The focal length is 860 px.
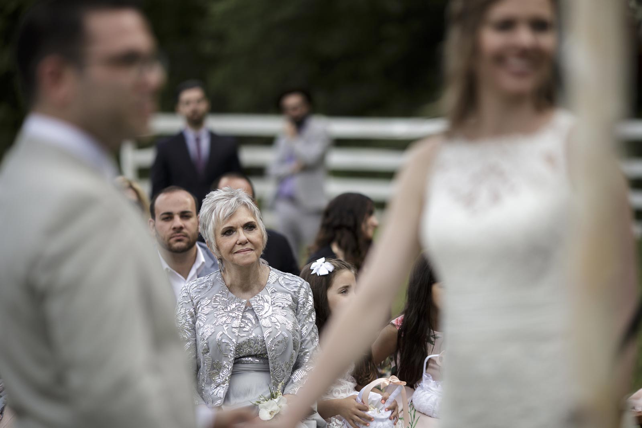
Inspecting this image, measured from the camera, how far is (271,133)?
16.1m

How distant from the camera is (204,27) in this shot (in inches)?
865

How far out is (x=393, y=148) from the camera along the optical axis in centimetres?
1691

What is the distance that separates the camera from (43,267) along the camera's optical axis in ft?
5.23

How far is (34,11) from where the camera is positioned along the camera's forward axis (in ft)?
5.84

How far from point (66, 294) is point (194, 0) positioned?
74.3 feet

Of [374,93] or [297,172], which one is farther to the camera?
[374,93]

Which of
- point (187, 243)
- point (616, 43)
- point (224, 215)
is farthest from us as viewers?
point (187, 243)

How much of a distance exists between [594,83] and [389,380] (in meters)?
2.99

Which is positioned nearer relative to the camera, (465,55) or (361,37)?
(465,55)

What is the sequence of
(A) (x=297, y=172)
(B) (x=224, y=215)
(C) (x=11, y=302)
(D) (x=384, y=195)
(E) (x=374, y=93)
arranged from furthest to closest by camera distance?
(E) (x=374, y=93) → (D) (x=384, y=195) → (A) (x=297, y=172) → (B) (x=224, y=215) → (C) (x=11, y=302)

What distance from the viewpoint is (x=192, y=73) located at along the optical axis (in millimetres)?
22828

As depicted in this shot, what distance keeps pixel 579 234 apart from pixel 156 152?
7.07 m

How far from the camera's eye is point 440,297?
4266 mm

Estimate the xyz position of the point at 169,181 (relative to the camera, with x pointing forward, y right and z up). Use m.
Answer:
(8.12, -1.42, 0.31)

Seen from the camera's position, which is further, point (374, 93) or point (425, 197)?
point (374, 93)

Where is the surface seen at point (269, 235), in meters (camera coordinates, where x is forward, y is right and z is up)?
(5.52, -0.33, -0.14)

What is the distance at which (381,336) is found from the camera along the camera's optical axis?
182 inches

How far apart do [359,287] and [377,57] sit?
17522 millimetres

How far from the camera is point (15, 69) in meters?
1.90

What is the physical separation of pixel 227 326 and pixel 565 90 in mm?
2553

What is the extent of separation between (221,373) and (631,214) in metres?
2.61

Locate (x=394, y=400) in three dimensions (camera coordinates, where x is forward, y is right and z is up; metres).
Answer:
(4.12, 0.35, -0.89)
